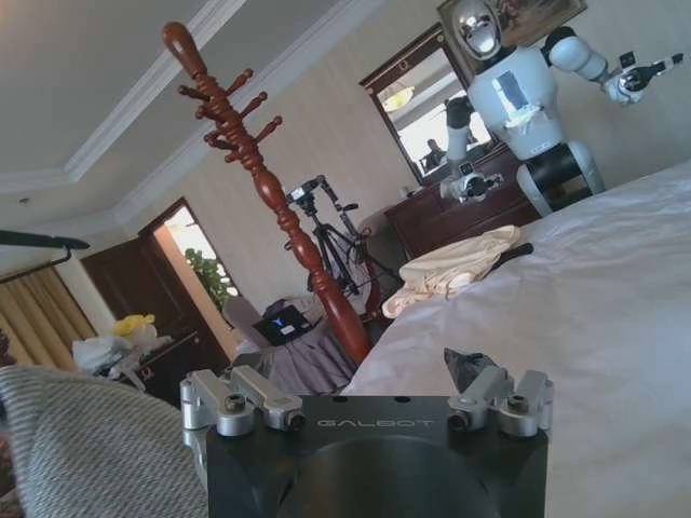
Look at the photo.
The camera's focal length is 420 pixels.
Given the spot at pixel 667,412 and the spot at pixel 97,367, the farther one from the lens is the spot at pixel 97,367.
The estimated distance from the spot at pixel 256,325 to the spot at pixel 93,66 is 1.98 m.
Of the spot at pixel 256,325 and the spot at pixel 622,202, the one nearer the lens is the spot at pixel 622,202.
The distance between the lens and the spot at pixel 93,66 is 2.68 m.
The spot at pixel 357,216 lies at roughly 3.86 m from the camera.
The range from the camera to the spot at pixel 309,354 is 2.87 m.
